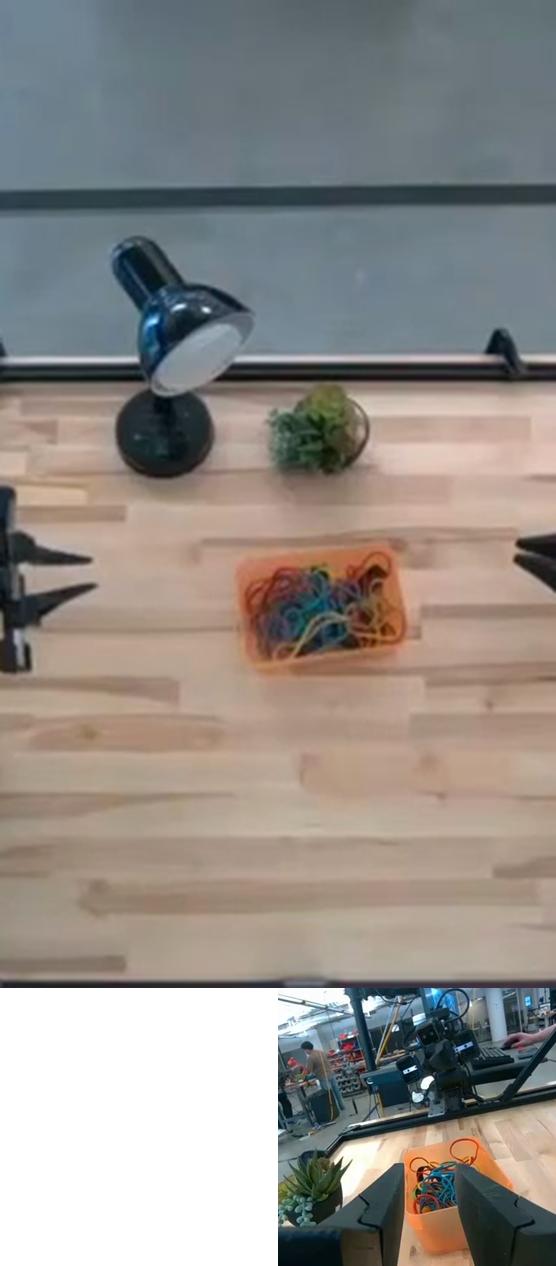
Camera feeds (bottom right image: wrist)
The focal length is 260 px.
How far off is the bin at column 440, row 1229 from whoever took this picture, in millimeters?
247 millimeters

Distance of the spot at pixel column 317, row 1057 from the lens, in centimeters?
328 centimeters

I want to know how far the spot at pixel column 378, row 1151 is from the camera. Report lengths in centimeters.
49 centimeters

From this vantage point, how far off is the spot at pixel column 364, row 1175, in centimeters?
42 centimeters

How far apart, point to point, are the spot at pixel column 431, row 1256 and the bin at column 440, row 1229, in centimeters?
3 centimeters

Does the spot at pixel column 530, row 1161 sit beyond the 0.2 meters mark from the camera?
Yep

